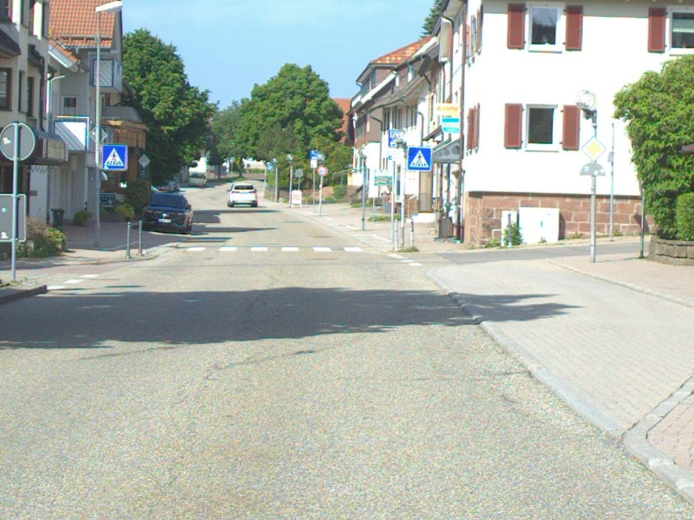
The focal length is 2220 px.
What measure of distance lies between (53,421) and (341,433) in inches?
85.9

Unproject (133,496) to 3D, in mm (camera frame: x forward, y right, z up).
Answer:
(11765, -1130, -1245)

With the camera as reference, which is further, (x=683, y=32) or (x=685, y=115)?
(x=683, y=32)

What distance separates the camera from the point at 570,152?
210ft

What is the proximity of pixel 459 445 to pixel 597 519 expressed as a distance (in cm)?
346

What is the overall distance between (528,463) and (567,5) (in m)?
51.4

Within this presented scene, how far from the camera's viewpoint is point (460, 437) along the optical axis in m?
15.0

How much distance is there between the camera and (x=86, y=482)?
12.4 metres

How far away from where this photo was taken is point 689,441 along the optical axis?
47.9 feet

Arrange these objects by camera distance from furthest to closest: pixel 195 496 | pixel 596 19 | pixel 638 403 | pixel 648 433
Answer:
pixel 596 19 > pixel 638 403 > pixel 648 433 > pixel 195 496

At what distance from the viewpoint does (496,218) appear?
70.1 m

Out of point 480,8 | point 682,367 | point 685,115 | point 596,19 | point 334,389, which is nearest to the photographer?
point 334,389

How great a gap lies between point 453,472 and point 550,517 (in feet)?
6.53

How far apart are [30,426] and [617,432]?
160 inches

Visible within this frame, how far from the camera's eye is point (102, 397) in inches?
702

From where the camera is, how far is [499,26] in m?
68.2

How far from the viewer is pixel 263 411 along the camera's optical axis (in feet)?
55.1

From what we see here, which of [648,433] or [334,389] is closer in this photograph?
[648,433]

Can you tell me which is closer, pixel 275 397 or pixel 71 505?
pixel 71 505

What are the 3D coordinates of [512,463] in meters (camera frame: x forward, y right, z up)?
(13.46, 1.00, -1.22)

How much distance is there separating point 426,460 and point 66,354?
32.4 feet

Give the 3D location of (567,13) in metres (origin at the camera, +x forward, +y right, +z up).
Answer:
(63.96, 6.35, 7.07)

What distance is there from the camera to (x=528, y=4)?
63810mm
